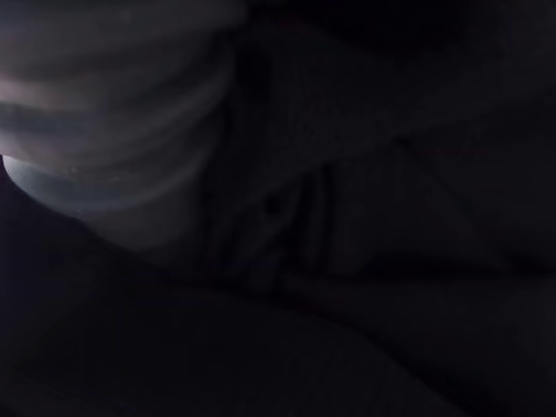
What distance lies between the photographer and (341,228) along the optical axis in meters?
0.074

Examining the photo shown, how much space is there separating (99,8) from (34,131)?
0.84 inches

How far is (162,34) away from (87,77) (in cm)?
1.2

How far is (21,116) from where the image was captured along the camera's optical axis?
0.051 m

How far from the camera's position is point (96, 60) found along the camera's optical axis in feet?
0.151

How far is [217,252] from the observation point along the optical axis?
76 millimetres

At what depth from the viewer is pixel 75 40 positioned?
0.044m

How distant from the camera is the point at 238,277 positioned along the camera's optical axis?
0.076 metres

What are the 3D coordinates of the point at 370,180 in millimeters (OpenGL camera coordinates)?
(19, 6, -71)

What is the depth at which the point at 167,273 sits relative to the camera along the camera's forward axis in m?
0.072

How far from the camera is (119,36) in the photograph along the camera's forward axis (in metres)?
0.045

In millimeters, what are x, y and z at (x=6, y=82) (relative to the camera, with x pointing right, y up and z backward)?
(-36, 17, -46)

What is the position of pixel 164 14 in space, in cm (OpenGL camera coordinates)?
(-1.5, 2.5, -4.7)

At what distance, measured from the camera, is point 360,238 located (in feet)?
0.244
